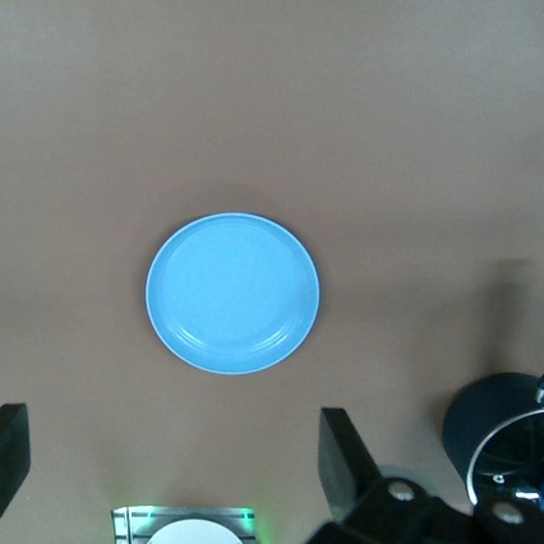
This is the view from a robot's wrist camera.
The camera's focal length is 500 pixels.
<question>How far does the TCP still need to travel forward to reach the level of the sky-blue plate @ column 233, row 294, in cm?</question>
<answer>Roughly 41.4 centimetres ahead of the tips.</answer>
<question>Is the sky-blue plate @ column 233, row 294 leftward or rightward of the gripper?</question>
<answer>Confirmed: right.</answer>
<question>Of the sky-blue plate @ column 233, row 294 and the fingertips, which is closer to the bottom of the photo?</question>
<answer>The fingertips are closer to the bottom edge than the sky-blue plate @ column 233, row 294.</answer>
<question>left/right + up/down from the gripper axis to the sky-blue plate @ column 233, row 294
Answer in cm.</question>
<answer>You'd move 4.0 centimetres right and 5.3 centimetres down.</answer>
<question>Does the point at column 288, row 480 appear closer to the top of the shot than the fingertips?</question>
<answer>No.</answer>
